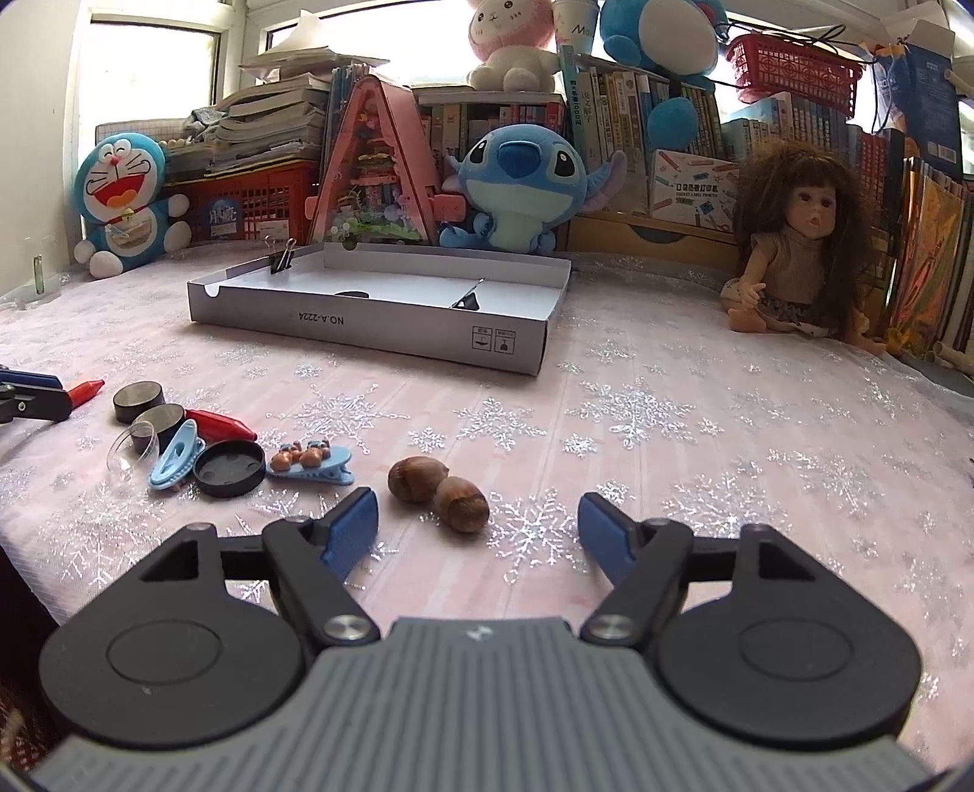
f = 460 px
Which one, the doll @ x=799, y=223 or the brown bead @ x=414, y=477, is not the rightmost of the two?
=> The brown bead
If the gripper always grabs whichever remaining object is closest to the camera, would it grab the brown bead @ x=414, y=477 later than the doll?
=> No
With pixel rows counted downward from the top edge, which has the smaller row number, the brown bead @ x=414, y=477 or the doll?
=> The doll
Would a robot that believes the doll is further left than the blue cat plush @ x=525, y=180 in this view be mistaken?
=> Yes
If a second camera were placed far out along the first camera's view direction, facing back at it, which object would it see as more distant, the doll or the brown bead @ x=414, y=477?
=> The brown bead
